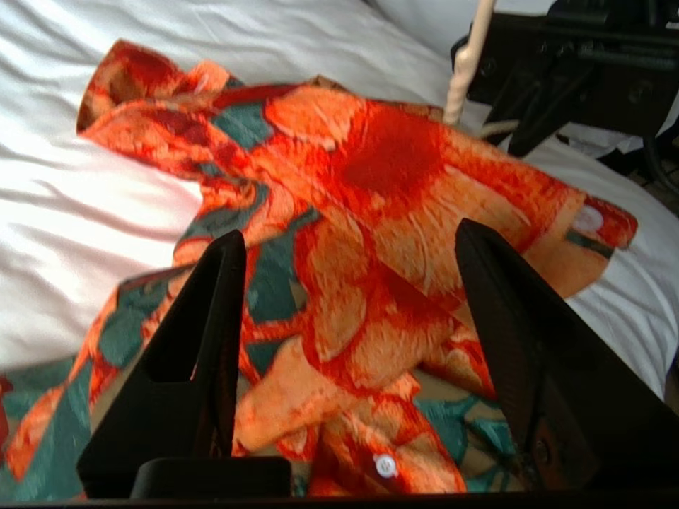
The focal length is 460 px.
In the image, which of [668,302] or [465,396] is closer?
[465,396]

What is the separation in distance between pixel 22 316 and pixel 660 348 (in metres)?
0.503

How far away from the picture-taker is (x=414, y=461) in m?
0.254

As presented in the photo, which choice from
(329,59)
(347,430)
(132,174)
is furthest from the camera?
(329,59)

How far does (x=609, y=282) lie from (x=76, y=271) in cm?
43.7

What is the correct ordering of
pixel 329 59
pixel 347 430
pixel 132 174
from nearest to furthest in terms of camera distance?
1. pixel 347 430
2. pixel 132 174
3. pixel 329 59

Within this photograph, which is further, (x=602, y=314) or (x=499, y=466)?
(x=602, y=314)

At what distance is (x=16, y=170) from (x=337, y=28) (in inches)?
14.45

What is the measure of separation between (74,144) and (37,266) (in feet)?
0.368

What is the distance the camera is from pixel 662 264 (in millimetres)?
440

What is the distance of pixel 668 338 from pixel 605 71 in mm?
296

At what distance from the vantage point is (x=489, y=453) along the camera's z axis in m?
0.266

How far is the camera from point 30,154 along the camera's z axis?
0.357 meters

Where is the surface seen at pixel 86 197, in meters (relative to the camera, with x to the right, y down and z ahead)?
(-0.200, -0.045, 0.349)

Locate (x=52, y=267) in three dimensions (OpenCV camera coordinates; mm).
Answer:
(-209, 9, 319)

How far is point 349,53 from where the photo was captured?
515 mm

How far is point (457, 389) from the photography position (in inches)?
10.68

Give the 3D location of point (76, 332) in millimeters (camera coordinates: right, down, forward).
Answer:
(-179, 53, 300)

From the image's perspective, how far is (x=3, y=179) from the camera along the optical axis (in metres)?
0.342

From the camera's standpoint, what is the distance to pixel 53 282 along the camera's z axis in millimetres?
314

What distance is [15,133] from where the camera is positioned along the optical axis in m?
0.362
